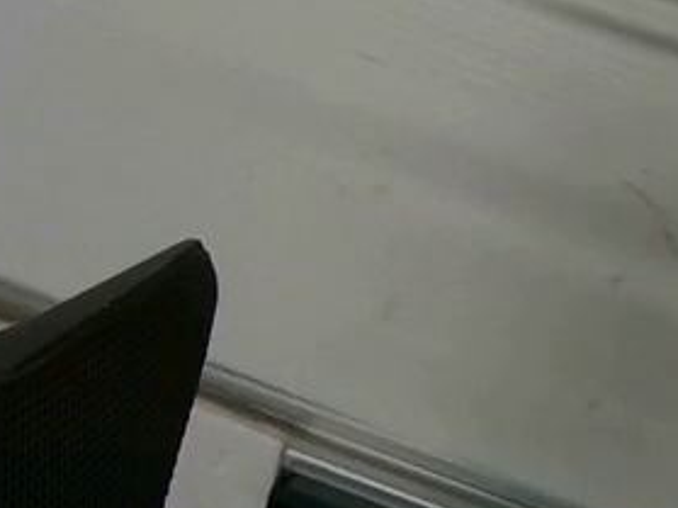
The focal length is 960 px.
The camera is separated from the spot at (387, 52) by 35.9cm.
From where the picture was taken, the spot at (151, 453) is about 13.3cm away.
In this image, the depth of the spot at (535, 394) is roughly 39.1cm.
When the spot at (373, 200) and the spot at (42, 424) are compared by distance to the camera, the closer is the spot at (42, 424).
Straight-line distance, the spot at (151, 453) to the spot at (42, 424): 3.1cm.
The spot at (460, 69) has a depth from the camera of 35.1cm.
In this image, the depth of the spot at (215, 49) is roughly 38.4cm.
Measured in 3D, the distance from the spot at (373, 200) to the spot at (535, 394) is 10.4cm.
